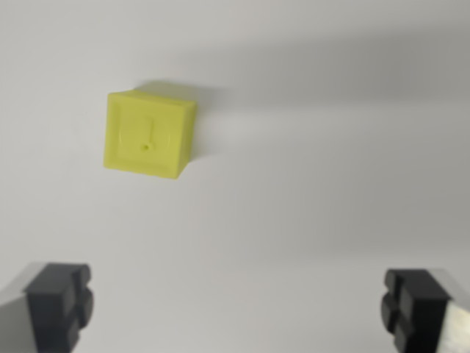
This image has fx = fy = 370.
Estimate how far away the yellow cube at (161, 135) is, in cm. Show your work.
Actual size: about 6.4 cm
Opposite edges: (107, 126), (191, 140)
Size in the image = sqrt((191 - 107)^2 + (140 - 126)^2) = 85 px
Depth = focal length * actual size / size in the image = 370 * 6.4 / 85 = 27.9 cm
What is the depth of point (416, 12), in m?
0.296
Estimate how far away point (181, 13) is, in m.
0.296
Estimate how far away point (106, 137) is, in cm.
27.1
